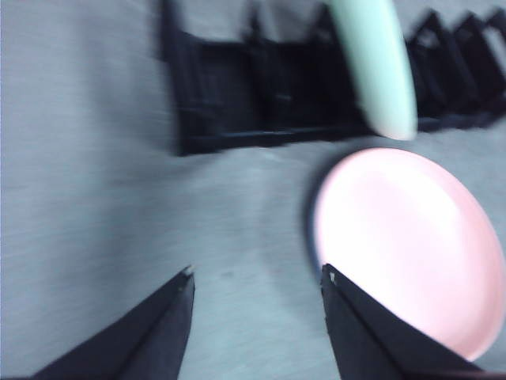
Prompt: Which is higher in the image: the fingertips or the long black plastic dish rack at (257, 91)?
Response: The long black plastic dish rack at (257, 91) is higher in the image.

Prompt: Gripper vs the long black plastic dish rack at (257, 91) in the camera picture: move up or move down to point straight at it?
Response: Up, toward the long black plastic dish rack.

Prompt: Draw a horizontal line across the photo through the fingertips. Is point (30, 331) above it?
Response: No.

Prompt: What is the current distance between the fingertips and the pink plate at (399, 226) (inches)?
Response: 11.2 in in a straight line.

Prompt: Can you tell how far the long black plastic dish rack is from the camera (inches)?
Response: About 14.5 in from the camera.

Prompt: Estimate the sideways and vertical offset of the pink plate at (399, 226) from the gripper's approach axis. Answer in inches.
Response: It's 5.6 in right and 3.6 in down in the gripper's frame.

